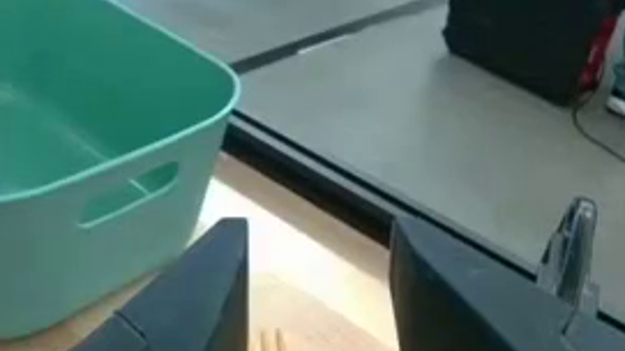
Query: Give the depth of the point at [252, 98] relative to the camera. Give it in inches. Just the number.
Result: 85
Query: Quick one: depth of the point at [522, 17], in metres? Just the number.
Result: 2.55
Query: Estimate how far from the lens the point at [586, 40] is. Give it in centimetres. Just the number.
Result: 244
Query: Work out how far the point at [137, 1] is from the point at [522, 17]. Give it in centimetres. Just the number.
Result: 131
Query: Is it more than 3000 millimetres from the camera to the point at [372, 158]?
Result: No
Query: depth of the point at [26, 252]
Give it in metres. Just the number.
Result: 0.24
